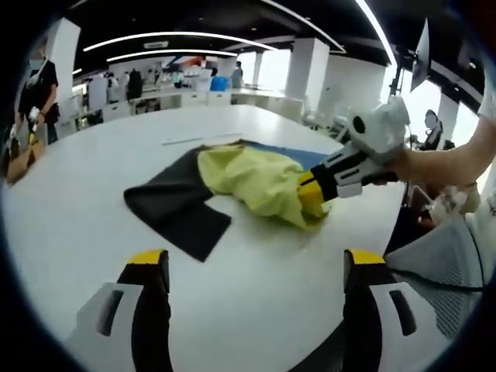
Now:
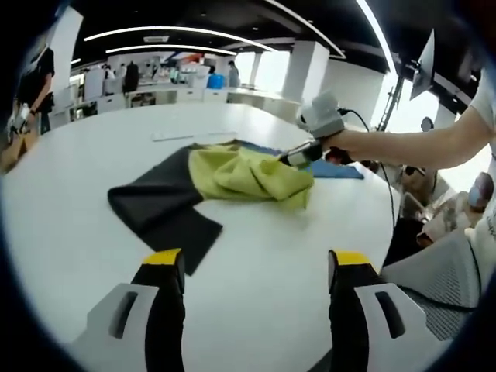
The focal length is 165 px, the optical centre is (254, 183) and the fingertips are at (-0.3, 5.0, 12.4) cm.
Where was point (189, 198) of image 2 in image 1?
[200, 195]
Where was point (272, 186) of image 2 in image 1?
[278, 182]
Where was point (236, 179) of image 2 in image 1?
[243, 176]
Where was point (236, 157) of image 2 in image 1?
[242, 156]
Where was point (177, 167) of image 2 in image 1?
[188, 168]
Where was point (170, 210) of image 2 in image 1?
[184, 206]
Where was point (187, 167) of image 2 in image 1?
[197, 167]
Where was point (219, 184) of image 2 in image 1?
[227, 181]
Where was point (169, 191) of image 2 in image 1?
[181, 189]
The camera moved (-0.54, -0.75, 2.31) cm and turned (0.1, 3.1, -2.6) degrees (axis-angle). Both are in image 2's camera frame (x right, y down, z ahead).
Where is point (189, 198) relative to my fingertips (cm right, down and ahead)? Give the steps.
Match in image 1: (200, 195)
Lens distortion: small
Without the rotation = (200, 195) rotated by (-0.1, -3.1, 2.6) degrees = (189, 193)
Parallax in y = 193 − 198 = -5 px, too small to triangulate
Depth ≈ 25.1 cm
Right of the camera ≈ -10.6 cm
Down from the camera ≈ 2.5 cm
From the fingertips = (right, down, depth) − fingertips = (-10.6, 2.5, 25.1) − (-0.3, 5.0, 12.4) = (-10.3, -2.5, 12.7) cm
Between the fingers? no
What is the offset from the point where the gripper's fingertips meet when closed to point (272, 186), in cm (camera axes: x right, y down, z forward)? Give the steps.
Match in image 1: (278, 182)
Lens distortion: small
Without the rotation = (278, 182) rotated by (-0.1, -3.1, 2.6) degrees = (269, 183)
Parallax in x = 269 − 272 = -3 px, too small to triangulate
Depth ≈ 26.5 cm
Right of the camera = (x − centre x) × depth ÷ focal length = (272 − 254) × 26.5 ÷ 165 = 2.9 cm
Down from the camera = (y − centre y) × depth ÷ focal length = (186 − 183) × 26.5 ÷ 165 = 0.5 cm
From the fingertips = (right, down, depth) − fingertips = (2.9, 0.5, 26.5) − (-0.3, 5.0, 12.4) = (3.2, -4.5, 14.1) cm
Between the fingers? no
